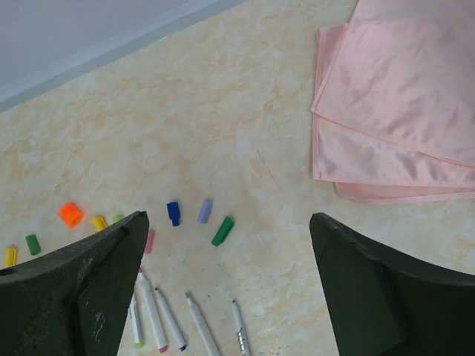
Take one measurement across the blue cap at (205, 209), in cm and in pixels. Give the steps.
Actual span ~ 3.2 cm
Endpoints: (202, 222), (209, 200)
Span in pixels = sqrt((209 - 202)**2 + (222 - 200)**2) = 23 px
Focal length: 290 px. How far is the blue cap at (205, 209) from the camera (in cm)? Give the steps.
Depth = focal length * actual span / span in pixels = 290 * 3.2 / 23 = 40.3 cm
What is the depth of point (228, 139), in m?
0.413
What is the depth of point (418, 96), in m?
0.368
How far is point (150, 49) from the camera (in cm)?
46.6
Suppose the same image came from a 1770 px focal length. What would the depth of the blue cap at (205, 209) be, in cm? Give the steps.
Depth = focal length * actual span / span in pixels = 1770 * 3.2 / 23 = 246.3 cm
